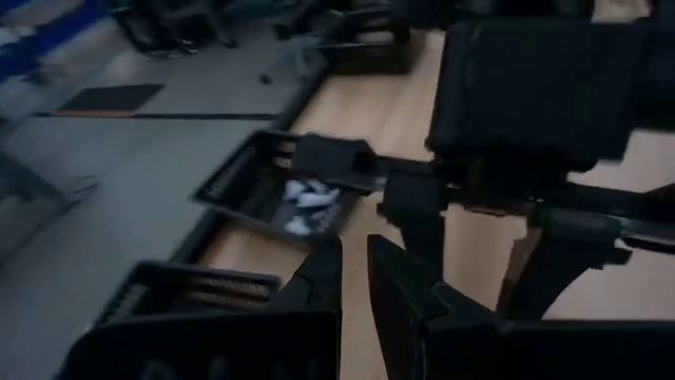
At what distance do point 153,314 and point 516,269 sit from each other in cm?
29.7

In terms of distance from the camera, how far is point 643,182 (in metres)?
0.267

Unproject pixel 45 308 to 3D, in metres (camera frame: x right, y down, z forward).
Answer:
(-1.394, 0.546, 1.600)

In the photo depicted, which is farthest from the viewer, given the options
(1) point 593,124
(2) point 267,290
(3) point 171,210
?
(3) point 171,210

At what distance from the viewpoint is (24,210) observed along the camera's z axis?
7.591ft

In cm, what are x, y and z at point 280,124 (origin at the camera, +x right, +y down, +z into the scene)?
(-8.0, -9.2, 45.5)

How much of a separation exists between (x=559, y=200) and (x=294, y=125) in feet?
1.252

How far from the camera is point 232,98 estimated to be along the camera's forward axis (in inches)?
99.77

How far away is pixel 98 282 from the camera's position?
162.1cm

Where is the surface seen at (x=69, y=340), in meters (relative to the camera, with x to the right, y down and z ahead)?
(-1.147, 0.622, 1.430)

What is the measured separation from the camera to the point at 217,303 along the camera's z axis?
29.4 cm

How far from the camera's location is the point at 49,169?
265.2cm

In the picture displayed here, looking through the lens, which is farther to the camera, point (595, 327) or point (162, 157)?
point (162, 157)

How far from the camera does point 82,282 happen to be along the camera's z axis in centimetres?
165.4

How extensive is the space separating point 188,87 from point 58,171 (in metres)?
1.187

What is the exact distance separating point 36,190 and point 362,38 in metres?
2.483

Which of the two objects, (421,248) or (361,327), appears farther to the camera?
(361,327)

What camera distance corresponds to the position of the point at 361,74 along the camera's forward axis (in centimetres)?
51.1

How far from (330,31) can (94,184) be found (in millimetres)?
2410

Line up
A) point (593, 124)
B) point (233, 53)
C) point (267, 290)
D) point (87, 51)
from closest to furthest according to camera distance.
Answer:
point (593, 124)
point (267, 290)
point (233, 53)
point (87, 51)

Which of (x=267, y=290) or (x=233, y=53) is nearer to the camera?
(x=267, y=290)

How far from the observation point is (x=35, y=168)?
8.983ft

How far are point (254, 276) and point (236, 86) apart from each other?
8.788 feet
